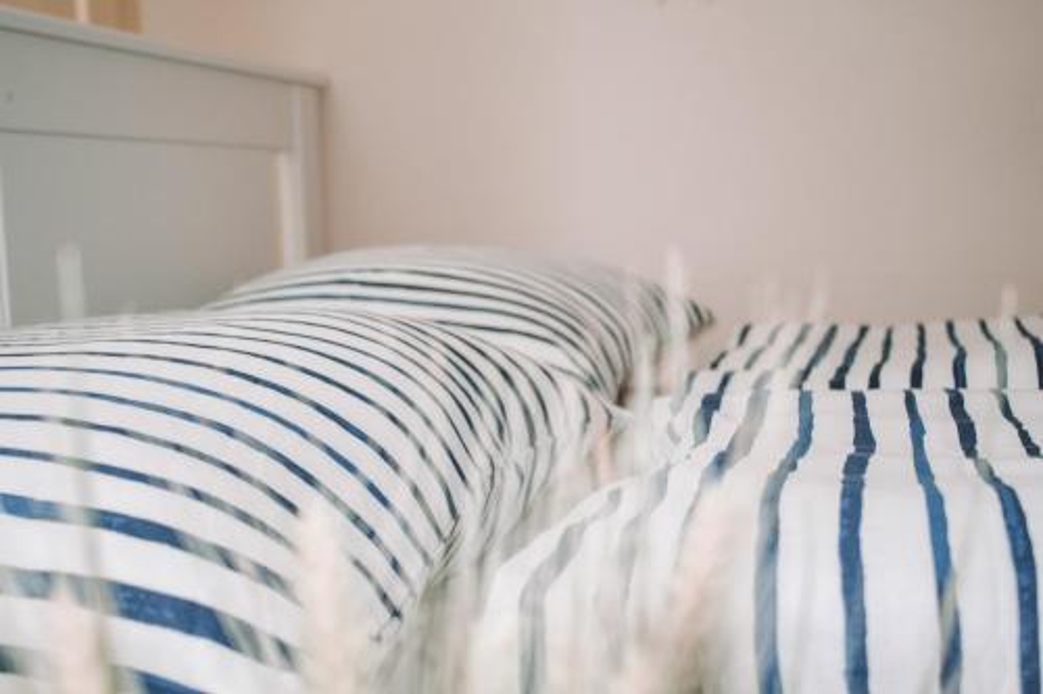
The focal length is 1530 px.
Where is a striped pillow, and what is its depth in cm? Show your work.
Pixel: (497, 303)
Endpoints: (217, 303), (697, 328)
Apparent size = √((697 − 217)² + (328 − 303)²) = 481 px
True size ≈ 52.0 cm
Distance from the camera = focal length × true size / apparent size = 1530 × 52.0 / 481 = 165.4 cm
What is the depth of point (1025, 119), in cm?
224.8
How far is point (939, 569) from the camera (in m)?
0.92
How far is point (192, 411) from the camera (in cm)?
106.3
